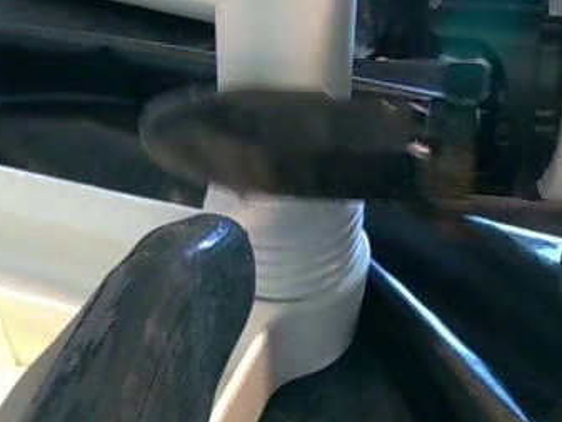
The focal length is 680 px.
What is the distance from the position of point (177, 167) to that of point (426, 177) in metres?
0.070

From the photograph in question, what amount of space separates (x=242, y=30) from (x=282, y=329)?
0.288 ft

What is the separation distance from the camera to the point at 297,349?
0.214m

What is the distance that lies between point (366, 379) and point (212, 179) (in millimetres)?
84

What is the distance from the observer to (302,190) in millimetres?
178

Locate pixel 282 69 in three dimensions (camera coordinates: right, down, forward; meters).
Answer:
(0.001, -0.037, 0.176)

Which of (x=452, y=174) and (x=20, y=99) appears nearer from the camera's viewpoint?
(x=452, y=174)

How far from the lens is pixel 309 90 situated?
17.7 centimetres

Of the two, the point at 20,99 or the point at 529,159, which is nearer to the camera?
the point at 529,159

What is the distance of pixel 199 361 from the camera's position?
3.16 inches

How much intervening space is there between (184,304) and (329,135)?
0.328 ft

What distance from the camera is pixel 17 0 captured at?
0.436 m

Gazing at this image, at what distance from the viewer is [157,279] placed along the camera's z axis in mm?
78

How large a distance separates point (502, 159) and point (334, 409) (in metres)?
0.095

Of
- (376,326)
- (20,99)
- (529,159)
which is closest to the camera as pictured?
(529,159)

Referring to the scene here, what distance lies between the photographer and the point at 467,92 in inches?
6.15

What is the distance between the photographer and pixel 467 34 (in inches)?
6.21

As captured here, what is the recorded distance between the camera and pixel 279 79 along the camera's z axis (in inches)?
6.99

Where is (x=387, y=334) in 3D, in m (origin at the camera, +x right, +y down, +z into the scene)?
(0.035, 0.041, 0.223)

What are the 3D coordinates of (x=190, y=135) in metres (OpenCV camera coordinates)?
(-0.023, -0.020, 0.183)

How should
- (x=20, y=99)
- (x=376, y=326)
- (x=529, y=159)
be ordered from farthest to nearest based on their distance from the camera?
1. (x=20, y=99)
2. (x=376, y=326)
3. (x=529, y=159)

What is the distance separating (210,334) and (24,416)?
0.026 meters
